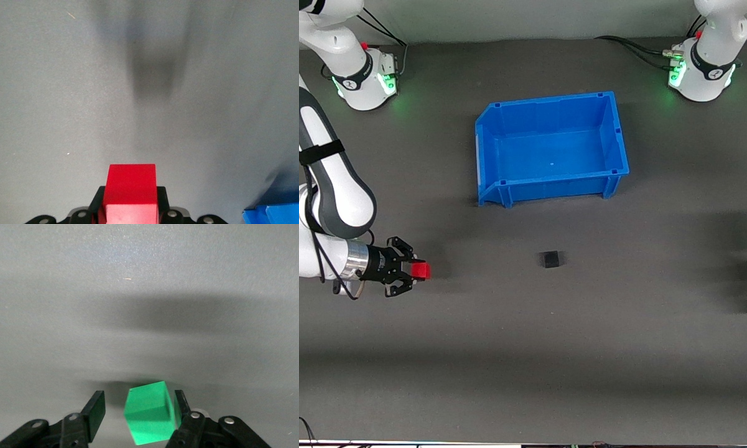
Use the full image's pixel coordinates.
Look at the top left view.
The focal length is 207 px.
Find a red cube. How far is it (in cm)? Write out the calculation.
Position in the image: (131, 197)
Edges: (103, 197), (157, 197)
Apparent span = 157 − 103 = 54 px
True span ≈ 3.5 cm
Depth = focal length × true span / apparent span = 207 × 3.5 / 54 = 13.4 cm
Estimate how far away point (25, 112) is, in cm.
21.5
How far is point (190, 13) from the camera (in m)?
0.169
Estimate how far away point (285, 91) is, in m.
0.220
